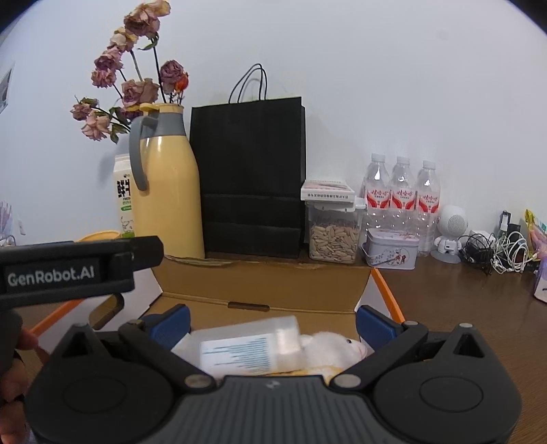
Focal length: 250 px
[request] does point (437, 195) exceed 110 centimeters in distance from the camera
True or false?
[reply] false
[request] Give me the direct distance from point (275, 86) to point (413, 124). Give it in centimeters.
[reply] ~34.2 centimeters
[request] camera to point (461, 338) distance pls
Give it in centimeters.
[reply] ~6.9 centimeters
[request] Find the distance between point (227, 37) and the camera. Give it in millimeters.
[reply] ~490 millimeters
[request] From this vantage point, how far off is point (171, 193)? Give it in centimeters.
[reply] ~40.4 centimeters
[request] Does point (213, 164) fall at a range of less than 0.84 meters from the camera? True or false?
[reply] true
